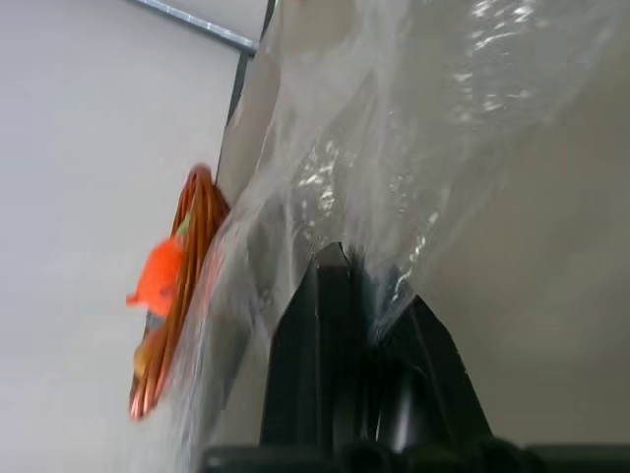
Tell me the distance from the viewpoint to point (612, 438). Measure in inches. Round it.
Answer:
Its depth is about 3 inches.
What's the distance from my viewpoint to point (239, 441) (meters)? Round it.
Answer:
Roughly 0.14 meters from the viewpoint.
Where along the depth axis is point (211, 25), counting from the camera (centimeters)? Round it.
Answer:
Roughly 105 centimeters.
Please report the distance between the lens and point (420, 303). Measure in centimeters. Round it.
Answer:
7 centimeters or so.
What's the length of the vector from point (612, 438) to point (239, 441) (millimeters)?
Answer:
About 114 millimeters apart.
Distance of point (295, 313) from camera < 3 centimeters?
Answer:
No
